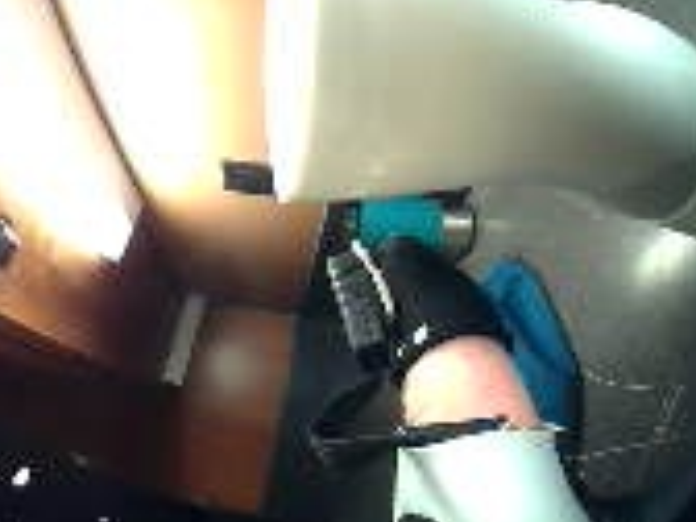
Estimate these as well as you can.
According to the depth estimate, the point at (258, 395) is 93.5 centimetres from the camera.
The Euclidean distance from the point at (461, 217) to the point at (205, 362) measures 85.1 centimetres.
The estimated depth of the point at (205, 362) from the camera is 94.1 centimetres.
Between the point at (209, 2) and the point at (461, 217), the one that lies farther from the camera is the point at (461, 217).
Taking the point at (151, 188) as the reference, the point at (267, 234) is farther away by 12.1 centimetres.
